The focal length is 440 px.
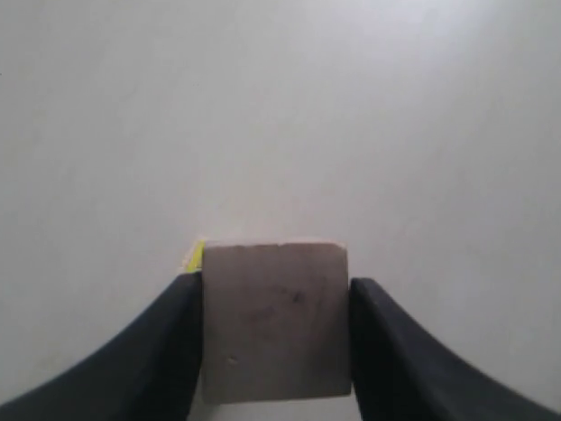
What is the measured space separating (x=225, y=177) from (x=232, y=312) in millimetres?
302

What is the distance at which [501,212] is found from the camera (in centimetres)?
45.5

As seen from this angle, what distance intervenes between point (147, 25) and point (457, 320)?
1.339ft

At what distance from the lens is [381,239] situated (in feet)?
1.394

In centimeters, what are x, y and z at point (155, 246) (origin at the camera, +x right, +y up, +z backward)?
(-10.8, -3.1, -38.4)

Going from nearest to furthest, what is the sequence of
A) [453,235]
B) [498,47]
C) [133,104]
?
[133,104]
[453,235]
[498,47]

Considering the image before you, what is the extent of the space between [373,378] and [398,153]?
1.235 ft

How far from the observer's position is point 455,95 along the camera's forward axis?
1.565ft

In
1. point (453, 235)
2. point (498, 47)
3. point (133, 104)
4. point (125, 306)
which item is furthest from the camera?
point (498, 47)

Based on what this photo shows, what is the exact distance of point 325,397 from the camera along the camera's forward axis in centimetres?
6.7

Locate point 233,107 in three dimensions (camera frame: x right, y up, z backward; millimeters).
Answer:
(-46, 99, -427)

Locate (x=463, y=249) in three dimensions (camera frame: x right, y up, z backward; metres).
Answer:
(0.177, -0.038, -0.438)

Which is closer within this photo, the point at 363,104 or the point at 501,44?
the point at 363,104

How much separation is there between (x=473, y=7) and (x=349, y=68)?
0.179 metres

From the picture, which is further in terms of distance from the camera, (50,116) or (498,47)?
(498,47)

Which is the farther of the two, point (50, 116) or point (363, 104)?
point (363, 104)

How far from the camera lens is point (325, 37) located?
464 millimetres

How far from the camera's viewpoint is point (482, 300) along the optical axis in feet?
1.412

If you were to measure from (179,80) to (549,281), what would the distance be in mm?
412

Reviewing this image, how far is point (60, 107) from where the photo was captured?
397mm

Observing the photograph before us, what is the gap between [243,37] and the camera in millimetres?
446

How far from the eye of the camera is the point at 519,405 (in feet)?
0.221

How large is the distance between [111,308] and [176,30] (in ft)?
0.883
